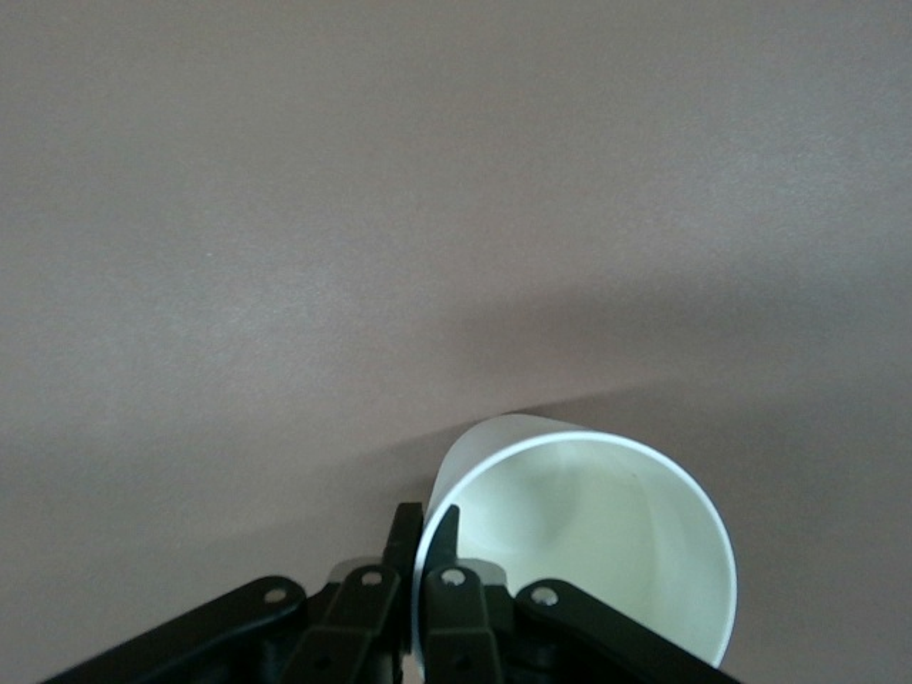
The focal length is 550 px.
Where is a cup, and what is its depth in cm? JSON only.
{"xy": [584, 506], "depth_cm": 20.5}
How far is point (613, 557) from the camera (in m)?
0.188
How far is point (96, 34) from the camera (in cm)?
20.6
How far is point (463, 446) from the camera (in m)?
0.186
